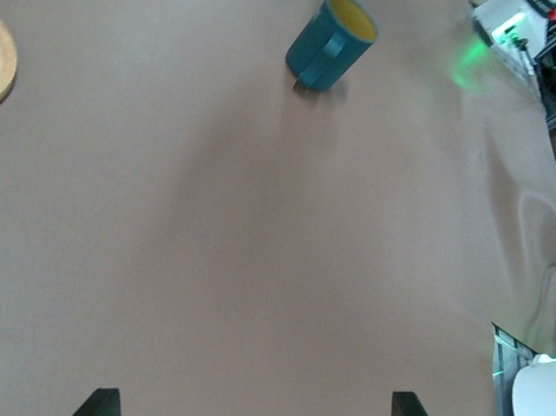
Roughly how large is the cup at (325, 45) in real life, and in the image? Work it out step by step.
Physical size ≈ 12.4 cm
Opposite edges: (295, 77), (362, 7)
Size in the image = √((362 − 295)² + (77 − 7)²) = 97 px
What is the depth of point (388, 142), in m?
0.658
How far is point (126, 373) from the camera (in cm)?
31.6
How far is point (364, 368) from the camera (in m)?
0.439
